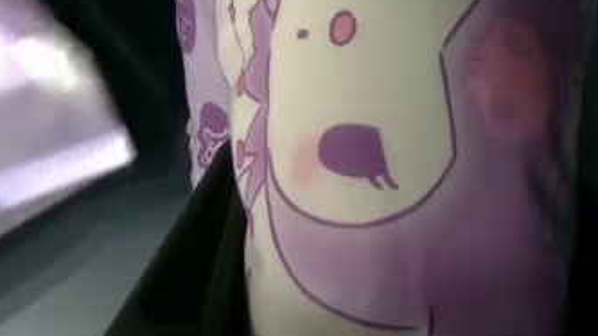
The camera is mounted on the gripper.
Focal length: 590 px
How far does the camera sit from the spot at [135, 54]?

27.1 centimetres

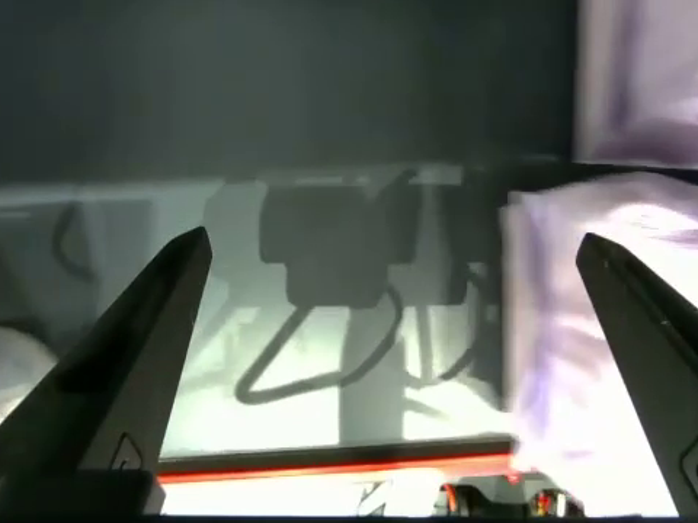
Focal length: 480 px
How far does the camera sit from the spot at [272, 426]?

21.7 centimetres

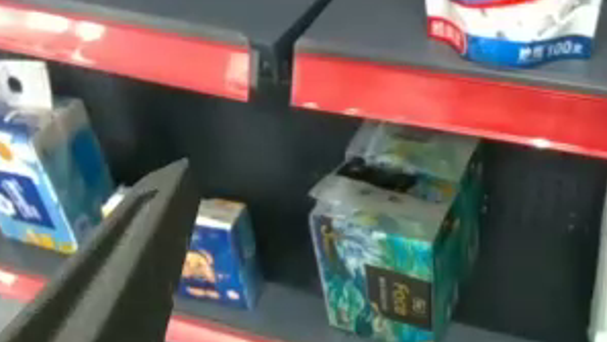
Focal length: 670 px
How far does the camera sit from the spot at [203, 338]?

75.8 centimetres

